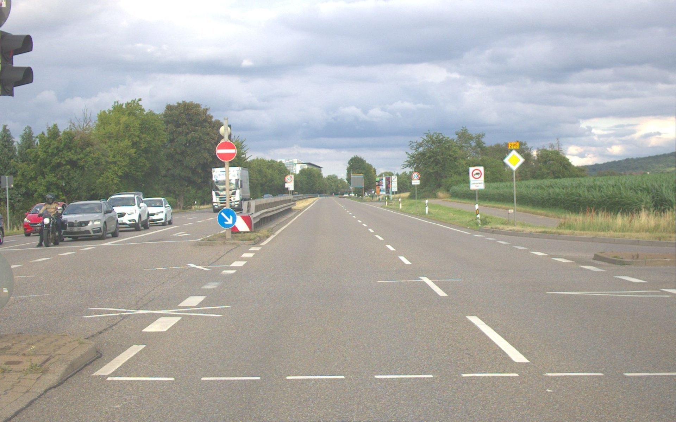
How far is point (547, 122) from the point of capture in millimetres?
45453

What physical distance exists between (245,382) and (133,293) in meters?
9.14

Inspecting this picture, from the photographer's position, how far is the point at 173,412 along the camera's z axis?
8395mm

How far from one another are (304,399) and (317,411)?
0.43 metres

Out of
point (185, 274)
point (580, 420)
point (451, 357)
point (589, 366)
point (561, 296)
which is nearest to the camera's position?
point (580, 420)

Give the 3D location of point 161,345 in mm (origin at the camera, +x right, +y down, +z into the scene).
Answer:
(-1738, 1383, 12065)

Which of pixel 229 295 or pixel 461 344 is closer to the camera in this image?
pixel 461 344

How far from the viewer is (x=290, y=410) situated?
27.6 feet

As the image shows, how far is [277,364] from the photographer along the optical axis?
1065cm

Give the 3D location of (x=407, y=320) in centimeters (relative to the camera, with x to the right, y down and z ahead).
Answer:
(84, 134, 1424)

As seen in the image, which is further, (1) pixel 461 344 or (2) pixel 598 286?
(2) pixel 598 286

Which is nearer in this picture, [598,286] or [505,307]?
[505,307]

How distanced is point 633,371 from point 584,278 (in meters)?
11.5

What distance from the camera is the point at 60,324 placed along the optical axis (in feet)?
45.7

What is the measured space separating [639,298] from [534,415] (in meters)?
9.79

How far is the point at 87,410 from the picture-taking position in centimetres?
847

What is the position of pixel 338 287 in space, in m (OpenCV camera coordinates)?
(0.05, 1.28, 19.34)

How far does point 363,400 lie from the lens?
8833mm

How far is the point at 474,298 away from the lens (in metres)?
17.3

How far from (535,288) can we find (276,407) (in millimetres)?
11265

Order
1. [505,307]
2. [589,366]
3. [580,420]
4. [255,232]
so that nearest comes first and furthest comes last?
1. [580,420]
2. [589,366]
3. [505,307]
4. [255,232]

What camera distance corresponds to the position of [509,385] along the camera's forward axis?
9514 mm

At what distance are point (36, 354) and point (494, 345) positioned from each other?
443cm
